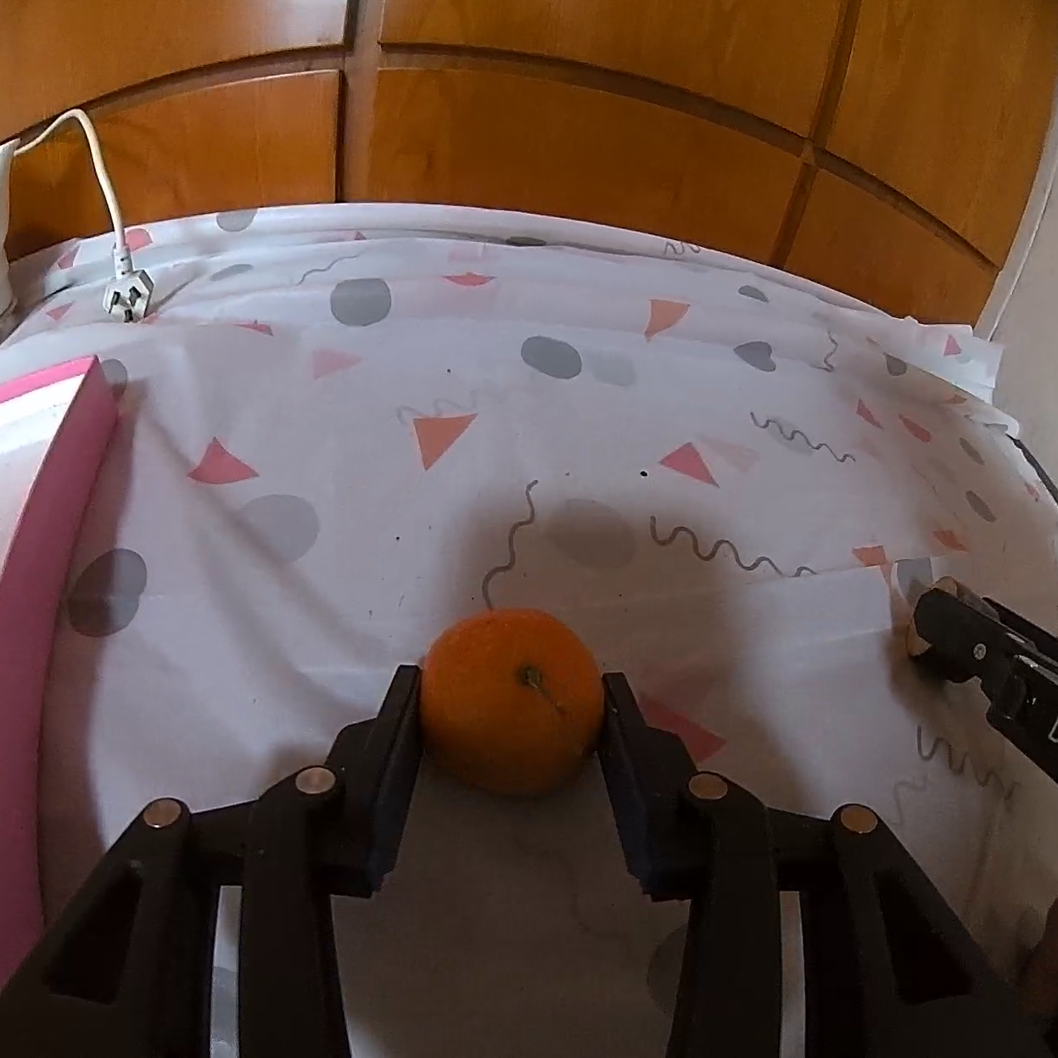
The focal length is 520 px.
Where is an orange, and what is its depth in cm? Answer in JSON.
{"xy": [512, 699], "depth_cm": 9.5}
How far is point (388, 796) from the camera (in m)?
0.078
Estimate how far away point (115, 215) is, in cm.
19.1
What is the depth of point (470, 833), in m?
0.102
